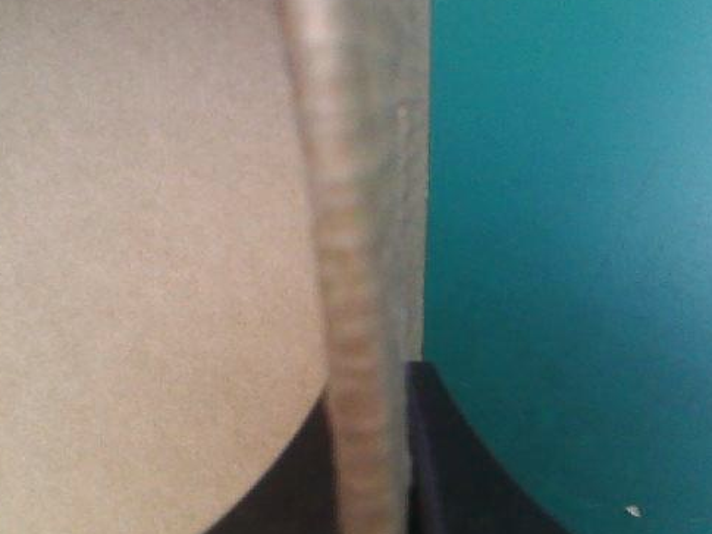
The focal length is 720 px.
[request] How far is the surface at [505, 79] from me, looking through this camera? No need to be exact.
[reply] 14 inches
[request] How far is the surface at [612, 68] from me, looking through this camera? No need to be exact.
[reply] 13 inches
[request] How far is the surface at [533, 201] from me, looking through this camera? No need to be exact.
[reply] 14 inches
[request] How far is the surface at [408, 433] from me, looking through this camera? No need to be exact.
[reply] 4 inches
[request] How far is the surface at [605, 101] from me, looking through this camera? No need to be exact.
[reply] 13 inches
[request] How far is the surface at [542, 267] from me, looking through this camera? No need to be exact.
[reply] 13 inches
